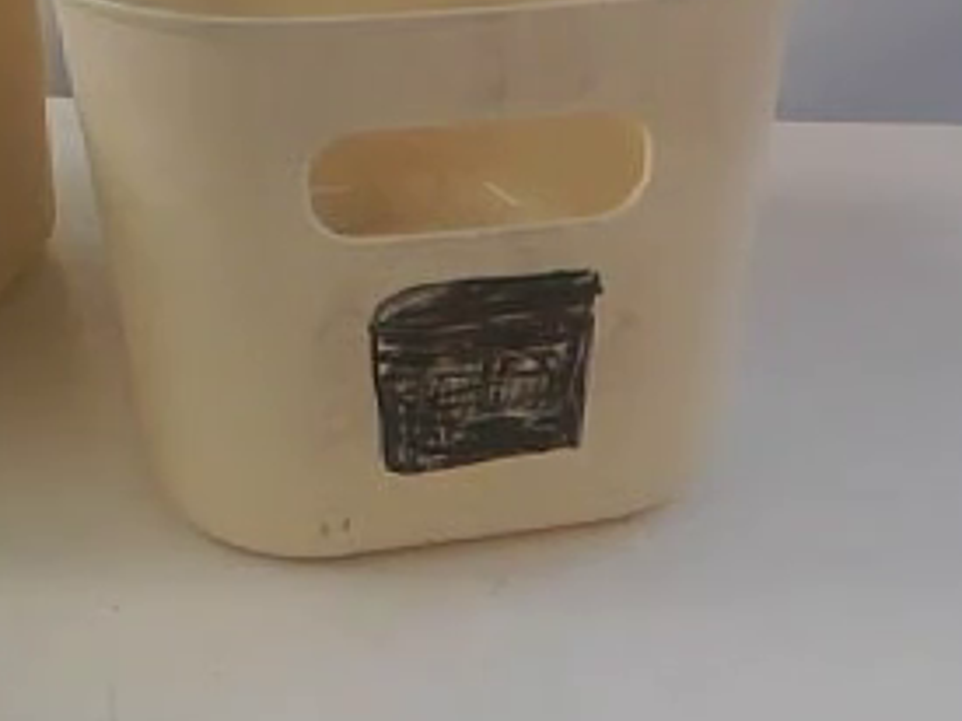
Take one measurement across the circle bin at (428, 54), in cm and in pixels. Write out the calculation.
Actual span ≈ 15.4 cm
Edge pixels: (96, 173), (757, 173)
Span in pixels = 757 - 96 = 661 px
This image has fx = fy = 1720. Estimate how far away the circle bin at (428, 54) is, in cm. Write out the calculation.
Distance = focal length · actual span / span in pixels = 1720 · 15.4 / 661 = 40.1 cm
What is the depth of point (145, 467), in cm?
49.6
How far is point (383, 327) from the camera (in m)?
0.408
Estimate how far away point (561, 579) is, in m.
0.448
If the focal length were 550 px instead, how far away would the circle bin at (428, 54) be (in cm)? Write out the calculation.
Distance = focal length · actual span / span in pixels = 550 · 15.4 / 661 = 12.8 cm
